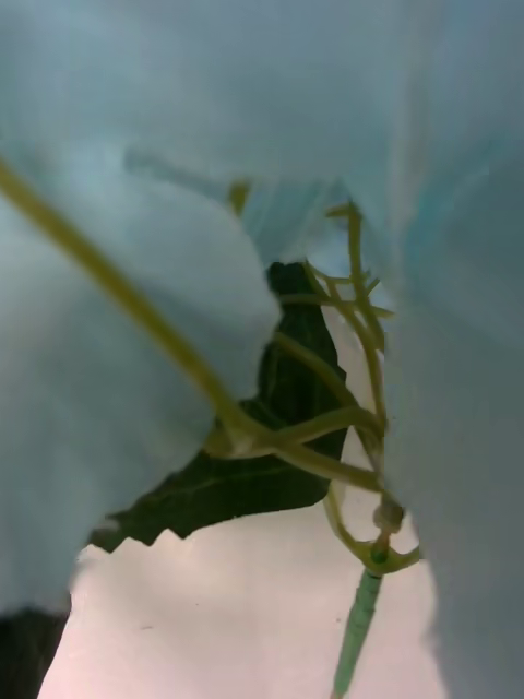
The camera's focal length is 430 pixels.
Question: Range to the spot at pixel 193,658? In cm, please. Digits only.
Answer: 14.1

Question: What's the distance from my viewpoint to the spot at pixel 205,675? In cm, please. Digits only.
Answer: 14.2

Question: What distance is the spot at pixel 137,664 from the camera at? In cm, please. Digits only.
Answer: 14.1

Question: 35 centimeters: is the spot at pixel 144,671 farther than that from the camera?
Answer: No.

